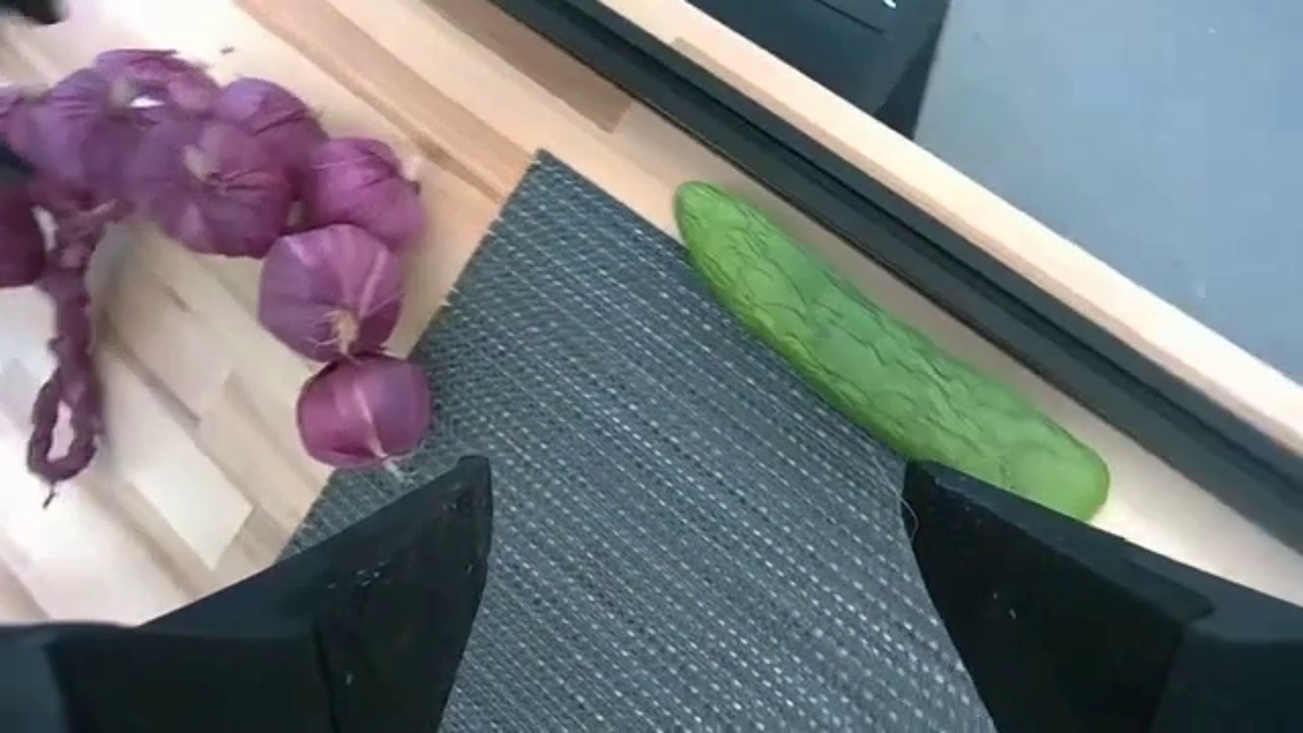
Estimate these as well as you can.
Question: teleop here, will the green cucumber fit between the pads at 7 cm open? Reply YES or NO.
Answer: YES

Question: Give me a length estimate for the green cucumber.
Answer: Measured end to end, the green cucumber is approximately 16.2 cm.

